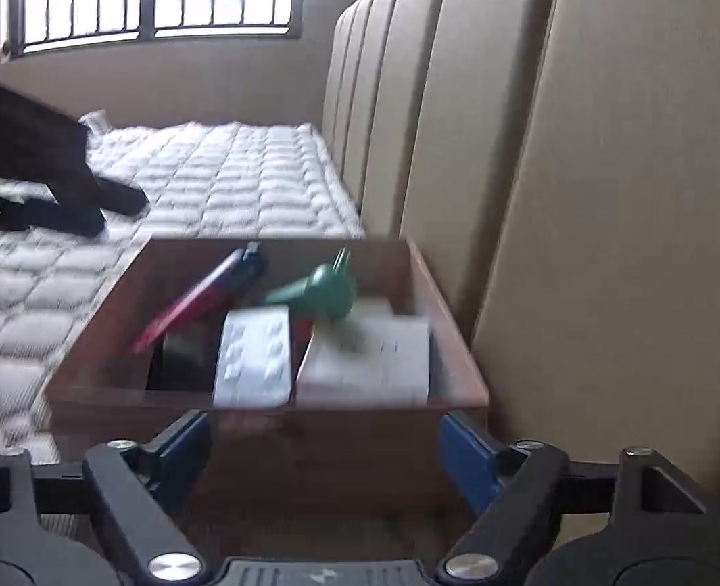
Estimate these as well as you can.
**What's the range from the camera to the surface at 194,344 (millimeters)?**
265 millimeters.

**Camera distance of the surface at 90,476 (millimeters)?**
74 millimeters.

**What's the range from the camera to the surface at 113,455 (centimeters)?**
8.2 centimeters.

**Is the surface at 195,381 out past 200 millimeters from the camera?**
Yes.

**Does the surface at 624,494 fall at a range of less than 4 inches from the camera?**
Yes.

